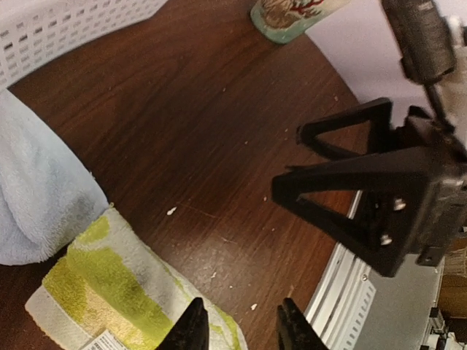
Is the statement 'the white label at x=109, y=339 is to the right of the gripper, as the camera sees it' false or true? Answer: false
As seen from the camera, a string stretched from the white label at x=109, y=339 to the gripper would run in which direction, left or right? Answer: right
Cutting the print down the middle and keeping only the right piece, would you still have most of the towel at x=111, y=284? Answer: no
